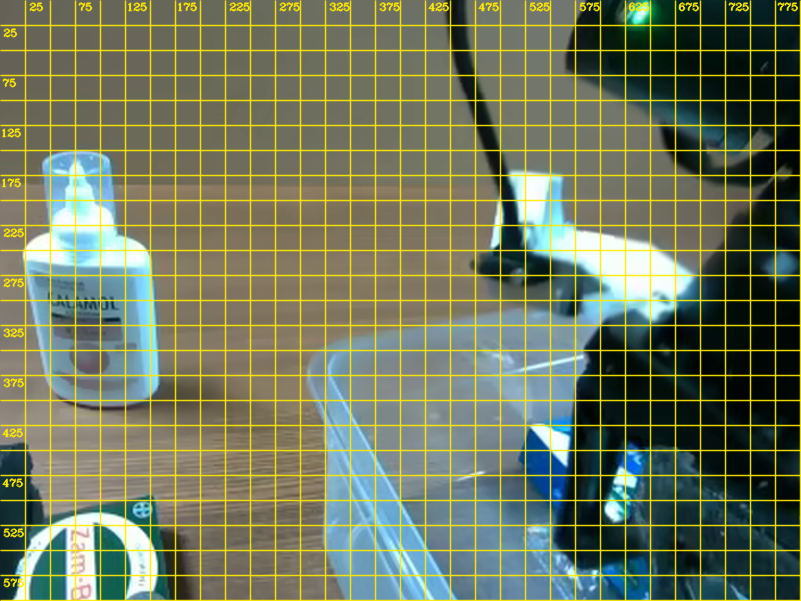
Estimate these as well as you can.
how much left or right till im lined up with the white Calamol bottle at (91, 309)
left: 0.121m
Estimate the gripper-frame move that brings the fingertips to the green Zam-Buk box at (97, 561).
left: 0.091m, down: 0.136m, forward: 0.090m
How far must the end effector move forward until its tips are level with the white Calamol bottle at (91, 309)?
0.192m
